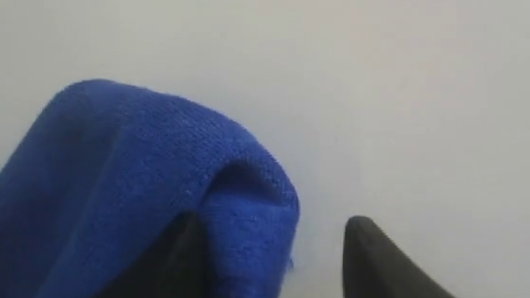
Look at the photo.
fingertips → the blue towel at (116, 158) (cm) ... 4.5
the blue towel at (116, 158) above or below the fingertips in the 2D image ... above
